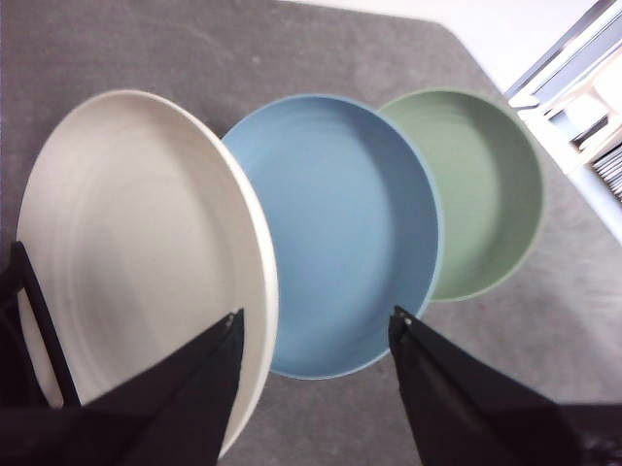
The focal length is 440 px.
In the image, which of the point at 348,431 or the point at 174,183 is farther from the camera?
the point at 348,431

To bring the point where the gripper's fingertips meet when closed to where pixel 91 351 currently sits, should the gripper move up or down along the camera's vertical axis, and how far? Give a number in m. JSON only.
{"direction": "down", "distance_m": 0.046}

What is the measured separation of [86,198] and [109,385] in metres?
0.118

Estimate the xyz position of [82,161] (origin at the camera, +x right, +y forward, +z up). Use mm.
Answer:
(-146, 275, 45)

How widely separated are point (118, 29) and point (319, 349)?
42.0cm

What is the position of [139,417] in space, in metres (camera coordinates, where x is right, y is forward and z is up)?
(-0.029, 0.071, -0.030)

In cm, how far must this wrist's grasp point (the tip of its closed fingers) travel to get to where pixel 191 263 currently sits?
13.8

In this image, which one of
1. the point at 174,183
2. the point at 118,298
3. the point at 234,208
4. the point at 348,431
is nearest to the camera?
the point at 234,208

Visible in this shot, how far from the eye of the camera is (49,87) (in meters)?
0.409

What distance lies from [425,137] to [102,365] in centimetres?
33.7

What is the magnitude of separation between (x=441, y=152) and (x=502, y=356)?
9.87 inches

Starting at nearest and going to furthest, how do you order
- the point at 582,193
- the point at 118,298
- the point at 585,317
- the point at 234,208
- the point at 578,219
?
the point at 234,208, the point at 118,298, the point at 585,317, the point at 578,219, the point at 582,193

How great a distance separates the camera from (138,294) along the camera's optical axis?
268mm

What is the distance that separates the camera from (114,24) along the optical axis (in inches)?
19.45

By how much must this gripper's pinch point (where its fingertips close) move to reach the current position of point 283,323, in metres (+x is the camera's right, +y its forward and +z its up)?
(-0.027, 0.206, -0.043)

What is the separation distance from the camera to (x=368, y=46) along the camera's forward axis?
29.87 inches

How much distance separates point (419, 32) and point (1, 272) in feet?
2.808

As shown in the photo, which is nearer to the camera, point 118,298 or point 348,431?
point 118,298

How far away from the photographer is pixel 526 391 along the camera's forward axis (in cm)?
8.4

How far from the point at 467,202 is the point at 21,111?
407mm

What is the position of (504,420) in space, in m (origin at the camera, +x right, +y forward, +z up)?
(0.029, 0.069, -0.029)

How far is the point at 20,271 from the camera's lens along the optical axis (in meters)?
0.255

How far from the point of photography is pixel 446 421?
0.091 meters

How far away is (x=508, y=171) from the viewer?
400 mm

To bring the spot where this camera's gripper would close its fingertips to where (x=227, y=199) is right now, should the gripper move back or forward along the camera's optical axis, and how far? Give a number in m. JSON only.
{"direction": "forward", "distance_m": 0.092}

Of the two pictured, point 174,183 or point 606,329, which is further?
point 606,329

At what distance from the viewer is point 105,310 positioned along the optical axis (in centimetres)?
27.7
